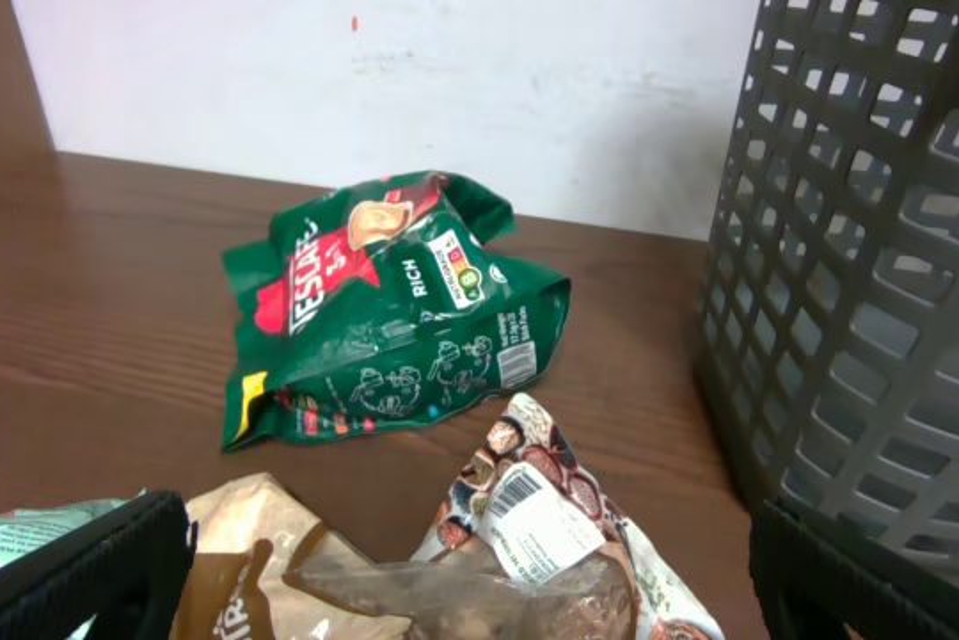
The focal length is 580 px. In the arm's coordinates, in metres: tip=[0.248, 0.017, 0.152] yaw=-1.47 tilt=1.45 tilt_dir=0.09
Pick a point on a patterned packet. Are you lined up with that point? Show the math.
Patterned packet: at (530, 525)
Spot straight below the gripper: below the image
Gap right in the image ≈ 0.036 m
Gap up in the image ≈ 0.088 m
Image right, in the arm's axes = (cos(yaw), sin(yaw)) = (cos(-1.47), sin(-1.47)) = (0.101, -0.995)
Image up, in the arm's axes = (-sin(yaw), cos(yaw)) = (0.995, 0.101)
Move = gap right * image right + gap up * image up = 0.036 * (0.101, -0.995) + 0.088 * (0.995, 0.101) = (0.091, -0.027) m
Target = tip + move = (0.248, 0.017) + (0.091, -0.027) = (0.339, -0.010) m
Length of the move = sqrt(0.091^2 + (-0.027)^2) = 0.095 m
Lined up (within 0.02 m)? 0.095 >= 0.02, so no
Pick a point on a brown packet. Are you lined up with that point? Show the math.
Brown packet: at (261, 534)
Spot straight below the gripper: below the image
Gap right in the image ≈ -0.070 m
Gap up in the image ≈ 0.082 m
Image right, in the arm's axes = (cos(yaw), sin(yaw)) = (cos(-1.47), sin(-1.47)) = (0.101, -0.995)
Image up, in the arm's axes = (-sin(yaw), cos(yaw)) = (0.995, 0.101)
Move = gap right * image right + gap up * image up = -0.070 * (0.101, -0.995) + 0.082 * (0.995, 0.101) = (0.075, 0.078) m
Target = tip + move = (0.248, 0.017) + (0.075, 0.078) = (0.323, 0.095) m
Length of the move = sqrt(0.075^2 + 0.078^2) = 0.108 m
Lined up (within 0.02 m)? 0.108 >= 0.02, so no
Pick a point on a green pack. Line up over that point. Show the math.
Green pack: at (400, 322)
Spot straight below the gripper: below the image
Gap right in the image ≈ -0.028 m
Gap up in the image ≈ 0.193 m
Image right, in the arm's axes = (cos(yaw), sin(yaw)) = (cos(-1.47), sin(-1.47)) = (0.101, -0.995)
Image up, in the arm's axes = (-sin(yaw), cos(yaw)) = (0.995, 0.101)
Move = gap right * image right + gap up * image up = -0.028 * (0.101, -0.995) + 0.193 * (0.995, 0.101) = (0.189, 0.047) m
Target = tip + move = (0.248, 0.017) + (0.189, 0.047) = (0.437, 0.064) m
Length of the move = sqrt(0.189^2 + 0.047^2) = 0.195 m
Already lined up (within 0.02 m)? 0.195 >= 0.02, so no
